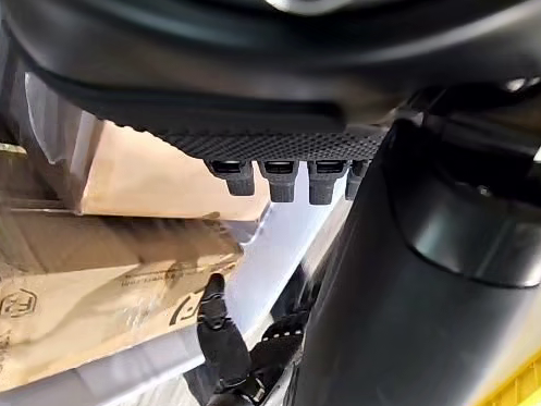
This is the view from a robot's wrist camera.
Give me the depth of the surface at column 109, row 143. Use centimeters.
29.2 centimeters

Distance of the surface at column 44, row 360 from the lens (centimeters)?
31.0 centimeters

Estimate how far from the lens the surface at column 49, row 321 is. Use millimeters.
291 millimeters

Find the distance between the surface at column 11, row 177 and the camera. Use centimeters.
33.4 centimeters

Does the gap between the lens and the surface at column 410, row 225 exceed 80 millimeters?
no

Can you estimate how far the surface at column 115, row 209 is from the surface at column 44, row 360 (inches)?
5.9 inches

